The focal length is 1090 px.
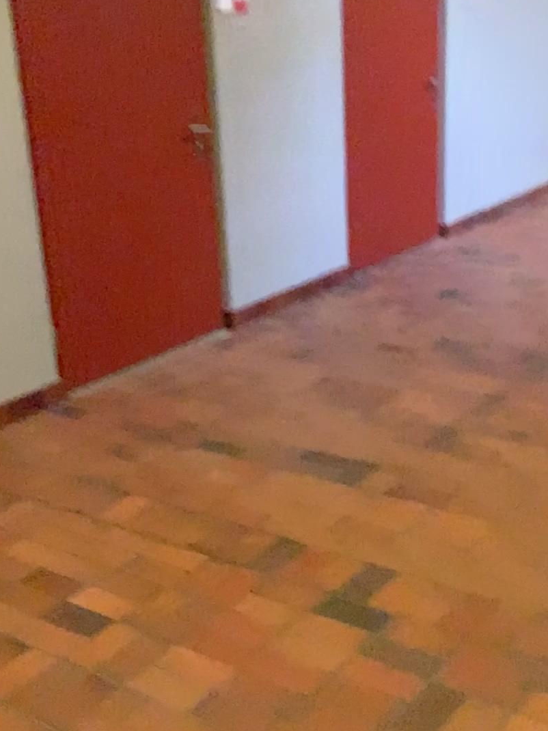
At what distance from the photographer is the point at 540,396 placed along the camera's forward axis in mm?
4256

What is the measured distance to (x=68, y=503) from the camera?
11.9 ft

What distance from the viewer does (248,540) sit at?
331 centimetres

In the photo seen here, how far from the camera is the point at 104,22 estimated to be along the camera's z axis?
453 cm

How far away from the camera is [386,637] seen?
2.76 m

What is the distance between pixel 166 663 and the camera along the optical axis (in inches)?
106

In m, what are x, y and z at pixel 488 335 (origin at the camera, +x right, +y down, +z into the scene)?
(0.95, -0.13, 4.88)

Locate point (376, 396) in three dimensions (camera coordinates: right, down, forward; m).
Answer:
(0.41, 0.12, 4.37)

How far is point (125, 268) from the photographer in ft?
15.8

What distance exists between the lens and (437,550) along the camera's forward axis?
3177 millimetres

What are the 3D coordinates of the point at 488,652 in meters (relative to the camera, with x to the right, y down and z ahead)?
(0.52, 0.70, 2.67)

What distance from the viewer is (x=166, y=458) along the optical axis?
155 inches
